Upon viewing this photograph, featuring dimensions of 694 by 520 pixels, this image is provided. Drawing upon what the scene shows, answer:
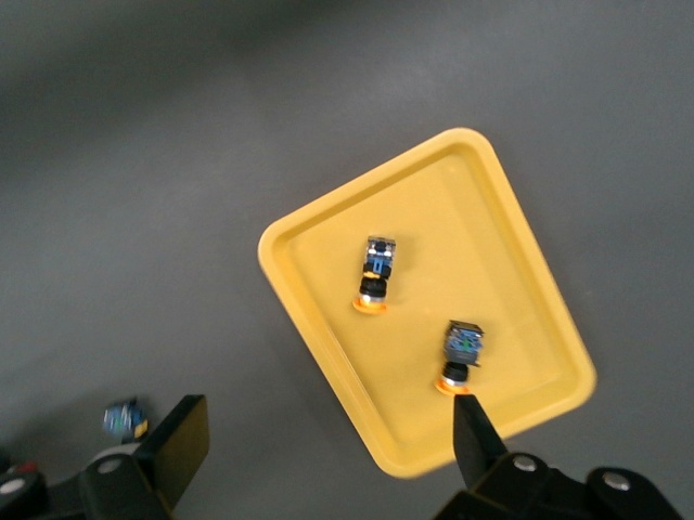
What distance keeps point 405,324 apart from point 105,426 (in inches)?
14.87

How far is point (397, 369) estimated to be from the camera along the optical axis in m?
0.496

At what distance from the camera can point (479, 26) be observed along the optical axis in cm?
41.8

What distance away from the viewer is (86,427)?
1.758ft

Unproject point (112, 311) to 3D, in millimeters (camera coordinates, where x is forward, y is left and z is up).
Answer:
(501, 286, -60)

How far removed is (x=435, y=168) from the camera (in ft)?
1.472

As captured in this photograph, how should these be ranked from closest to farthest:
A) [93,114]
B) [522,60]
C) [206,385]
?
[522,60]
[93,114]
[206,385]

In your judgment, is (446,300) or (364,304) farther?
(446,300)

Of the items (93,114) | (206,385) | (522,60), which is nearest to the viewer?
(522,60)

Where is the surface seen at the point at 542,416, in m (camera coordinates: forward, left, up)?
(0.466, -0.216, -0.174)

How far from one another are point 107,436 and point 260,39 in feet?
1.697

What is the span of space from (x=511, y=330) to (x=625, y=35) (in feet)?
1.063

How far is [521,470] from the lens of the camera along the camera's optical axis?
100 mm

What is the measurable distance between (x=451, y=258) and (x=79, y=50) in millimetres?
460

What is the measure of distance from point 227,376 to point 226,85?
335mm

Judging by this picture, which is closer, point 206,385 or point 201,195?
point 201,195

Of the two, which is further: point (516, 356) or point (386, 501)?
point (386, 501)

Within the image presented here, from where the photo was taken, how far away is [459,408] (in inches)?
5.46

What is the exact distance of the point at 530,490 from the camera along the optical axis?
0.094m

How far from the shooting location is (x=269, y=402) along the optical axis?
0.514 meters

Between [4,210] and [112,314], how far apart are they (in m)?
0.170

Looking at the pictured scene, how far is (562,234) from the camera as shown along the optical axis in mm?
455

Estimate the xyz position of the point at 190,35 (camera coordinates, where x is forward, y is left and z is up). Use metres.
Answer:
(0.435, 0.167, 0.237)
